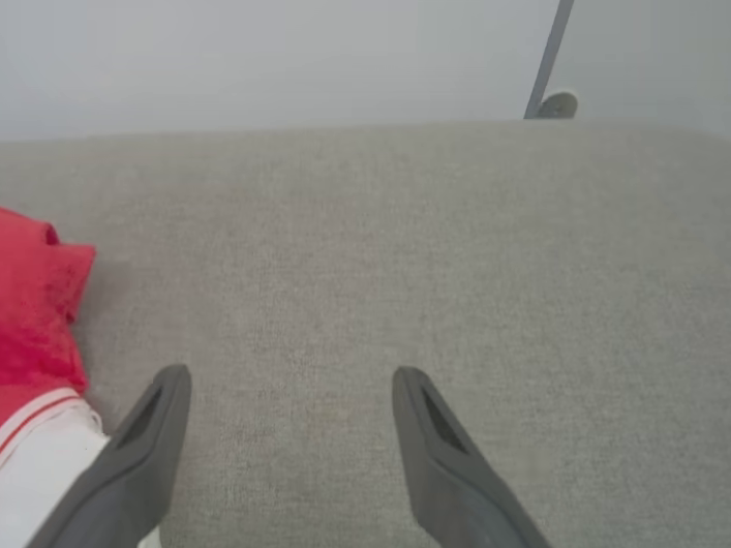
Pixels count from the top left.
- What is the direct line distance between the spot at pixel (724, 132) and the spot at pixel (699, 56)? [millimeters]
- 128 millimeters
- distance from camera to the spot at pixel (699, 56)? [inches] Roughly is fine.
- 25 inches
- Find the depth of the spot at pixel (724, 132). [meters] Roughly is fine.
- 0.72 meters
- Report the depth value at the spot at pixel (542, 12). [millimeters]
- 518 millimeters
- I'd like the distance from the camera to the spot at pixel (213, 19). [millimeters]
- 473 millimeters
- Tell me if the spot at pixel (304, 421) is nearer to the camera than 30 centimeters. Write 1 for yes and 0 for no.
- 1
